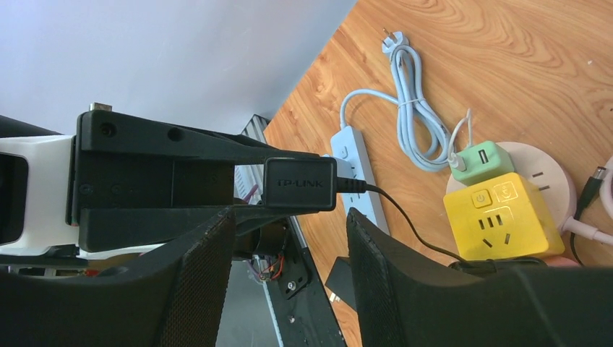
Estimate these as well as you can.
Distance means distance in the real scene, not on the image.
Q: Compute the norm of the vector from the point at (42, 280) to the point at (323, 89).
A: 54.8cm
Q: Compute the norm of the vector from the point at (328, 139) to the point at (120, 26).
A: 39.4cm
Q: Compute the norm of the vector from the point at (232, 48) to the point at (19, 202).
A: 51.1cm
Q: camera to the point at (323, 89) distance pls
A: 56.1cm
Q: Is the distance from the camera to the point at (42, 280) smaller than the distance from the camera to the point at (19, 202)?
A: Yep
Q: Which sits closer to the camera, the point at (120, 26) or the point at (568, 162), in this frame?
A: The point at (568, 162)
